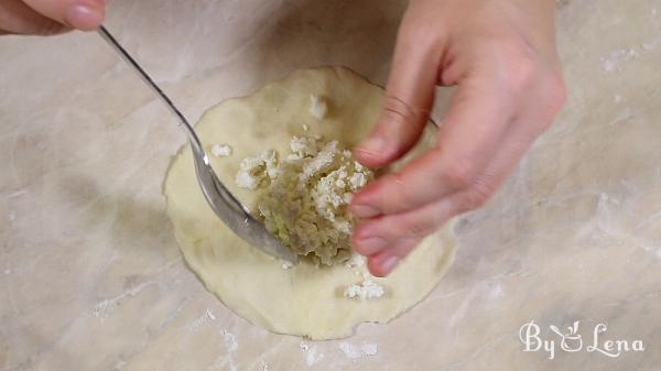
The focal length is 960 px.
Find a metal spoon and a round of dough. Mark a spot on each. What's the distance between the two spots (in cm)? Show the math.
Metal spoon: pixel (210, 179), depth ≈ 44.3 cm
Round of dough: pixel (263, 272), depth ≈ 47.3 cm
Offset in the image plane ≈ 5.0 cm
Depth offset = 47.3 - 44.3 = 3.0 cm
Distance = sqrt(offset in the image plane^2 + depth offset^2) = sqrt(5.0^2 + 3.0^2) = 5.8 cm
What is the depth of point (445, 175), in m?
0.375
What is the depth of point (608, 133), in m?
0.496
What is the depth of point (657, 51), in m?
0.510
